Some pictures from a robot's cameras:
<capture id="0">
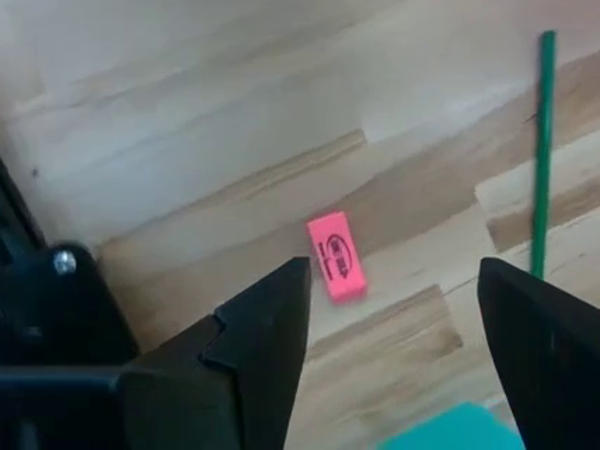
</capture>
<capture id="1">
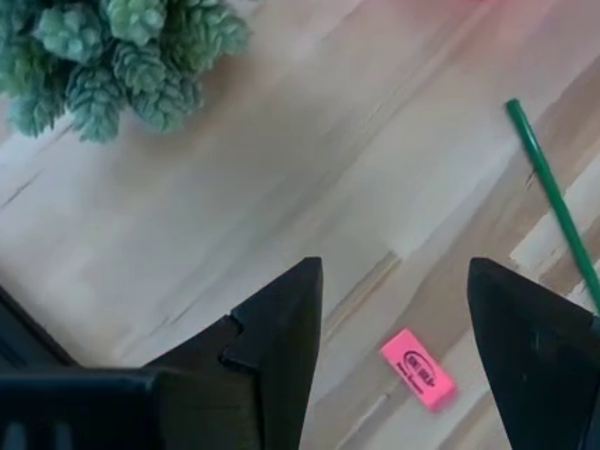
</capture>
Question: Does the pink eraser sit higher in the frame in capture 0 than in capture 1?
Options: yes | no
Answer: yes

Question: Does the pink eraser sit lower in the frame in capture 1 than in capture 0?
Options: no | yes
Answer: yes

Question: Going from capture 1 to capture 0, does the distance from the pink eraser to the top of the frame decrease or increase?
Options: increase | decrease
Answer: decrease

